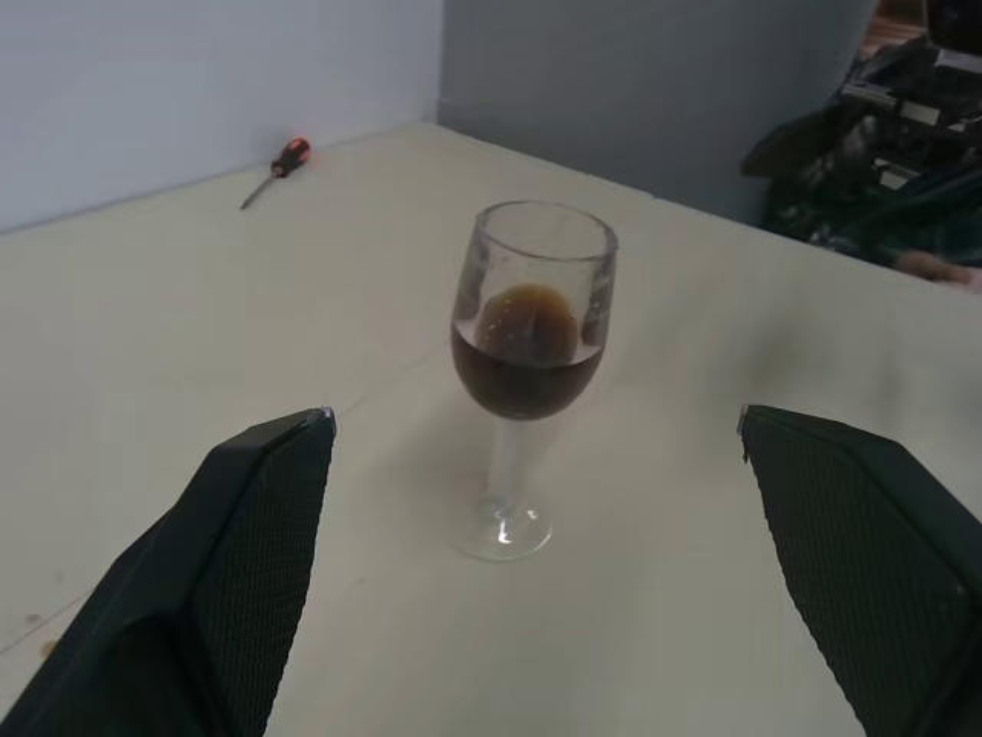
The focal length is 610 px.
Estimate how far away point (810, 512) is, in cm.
8.3
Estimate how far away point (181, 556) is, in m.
0.06
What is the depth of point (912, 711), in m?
0.07
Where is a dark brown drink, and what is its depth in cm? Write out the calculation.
Location: (523, 364)
Opposite edges: (487, 303), (561, 409)
Apparent span = √((561 - 487)² + (409 - 303)²) = 129 px
Real span ≈ 5.8 cm
Distance from the camera = focal length · real span / apparent span = 610 · 5.8 / 129 = 27.4 cm
